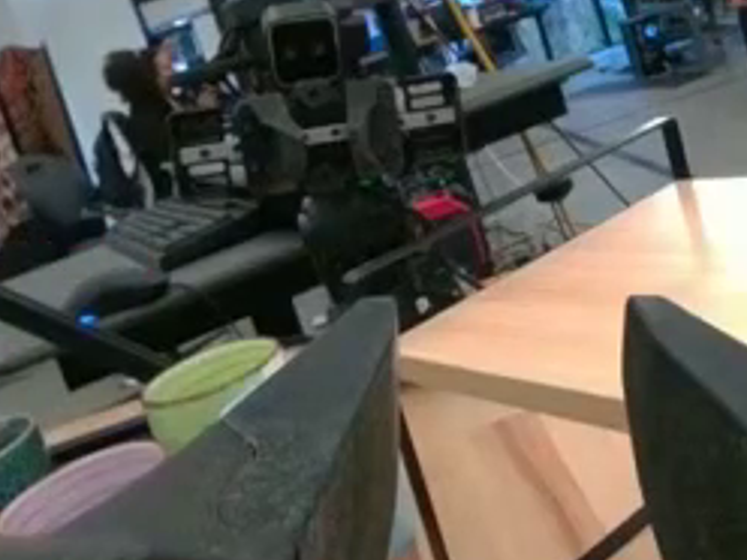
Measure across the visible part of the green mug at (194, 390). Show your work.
Actual size ≈ 8.7 cm
Edge pixels: (150, 428), (255, 341)
Size in pixels = √((255 − 150)² + (428 − 341)²) = 136 px
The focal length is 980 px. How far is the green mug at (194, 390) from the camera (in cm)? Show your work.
Depth = focal length × actual size ÷ size in pixels = 980 × 8.7 ÷ 136 = 62.7 cm
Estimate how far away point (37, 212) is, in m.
4.469
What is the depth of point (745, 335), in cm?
30.9
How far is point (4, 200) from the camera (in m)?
4.772
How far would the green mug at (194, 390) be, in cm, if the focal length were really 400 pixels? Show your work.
Depth = focal length × actual size ÷ size in pixels = 400 × 8.7 ÷ 136 = 25.6 cm
